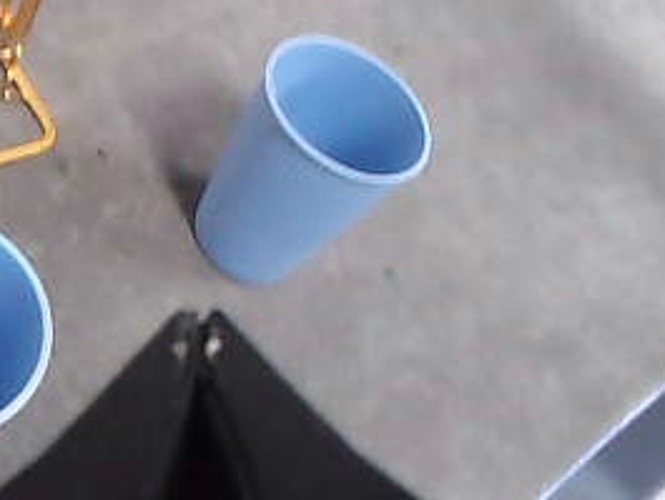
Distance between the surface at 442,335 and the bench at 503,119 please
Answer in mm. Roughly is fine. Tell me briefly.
Approximately 195 millimetres.
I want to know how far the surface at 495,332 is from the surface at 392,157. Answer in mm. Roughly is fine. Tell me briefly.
Just about 140 millimetres.
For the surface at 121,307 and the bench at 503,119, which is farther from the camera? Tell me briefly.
the bench at 503,119
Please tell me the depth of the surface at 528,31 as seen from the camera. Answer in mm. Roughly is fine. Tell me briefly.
The camera is 824 millimetres from the surface at 528,31.
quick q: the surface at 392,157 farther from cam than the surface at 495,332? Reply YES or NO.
NO
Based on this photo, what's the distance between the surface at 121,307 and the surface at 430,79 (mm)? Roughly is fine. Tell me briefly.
roughly 301 millimetres
